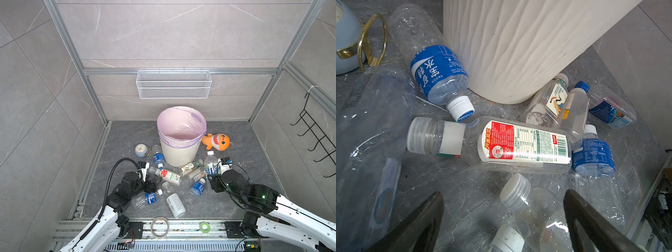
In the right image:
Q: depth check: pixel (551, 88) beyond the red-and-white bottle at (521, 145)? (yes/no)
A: Yes.
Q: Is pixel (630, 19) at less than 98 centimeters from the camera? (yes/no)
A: Yes.
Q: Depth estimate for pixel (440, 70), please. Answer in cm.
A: 16.9 centimeters.
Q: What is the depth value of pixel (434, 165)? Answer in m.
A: 0.184 meters.
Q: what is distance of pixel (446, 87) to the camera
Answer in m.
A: 0.176 meters.
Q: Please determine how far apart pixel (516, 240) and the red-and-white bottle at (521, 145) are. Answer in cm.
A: 9.2 centimeters.
